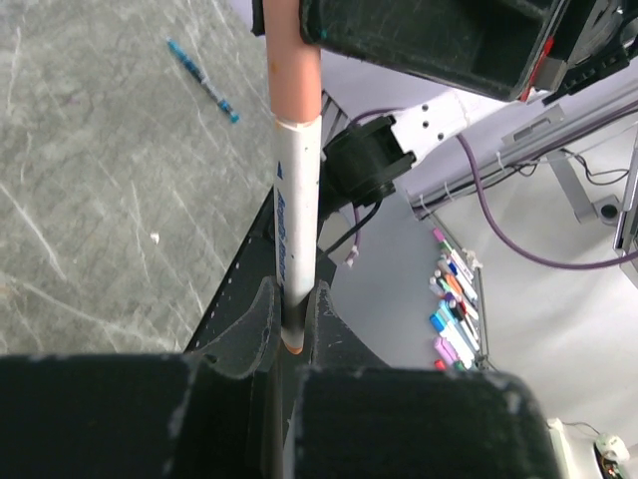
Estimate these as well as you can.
**Order pixel x=89, y=124 and pixel x=627, y=141 by distance to the camera: which is closest? Return JSON.**
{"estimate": "pixel x=89, y=124"}

**How far from the camera would you say pixel x=220, y=268 is? Give it in inches. Return JSON.**
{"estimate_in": 14.9}

**How far is pixel x=220, y=268 from pixel x=593, y=290? Give it in inches. Return JSON.**
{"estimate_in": 41.0}

**does pixel x=53, y=336 sit further than 6 inches away from the lens
Return JSON.**
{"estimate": true}

**What is the true 3D distance from pixel x=627, y=141 to pixel x=53, y=336? Give it in inches. Return JSON.**
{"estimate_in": 32.6}

